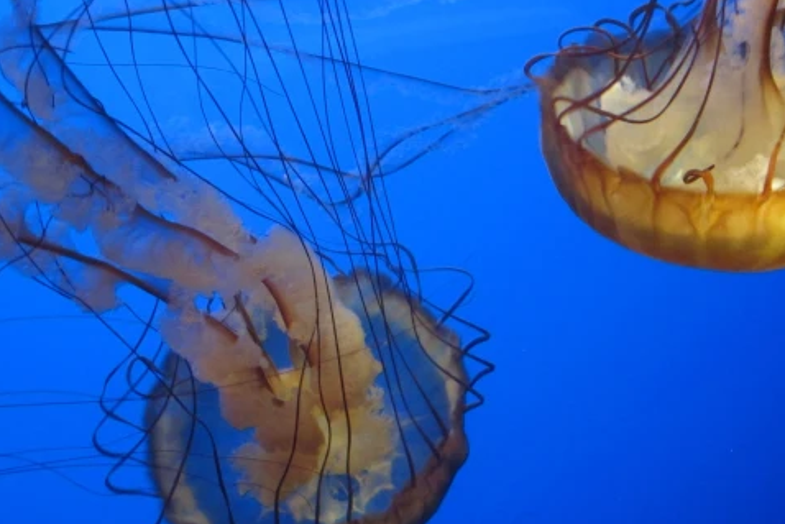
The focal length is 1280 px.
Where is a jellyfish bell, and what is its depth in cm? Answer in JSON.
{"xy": [307, 424], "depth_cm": 90.6}
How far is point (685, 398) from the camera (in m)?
1.135
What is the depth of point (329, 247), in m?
0.911
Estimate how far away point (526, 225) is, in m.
0.973
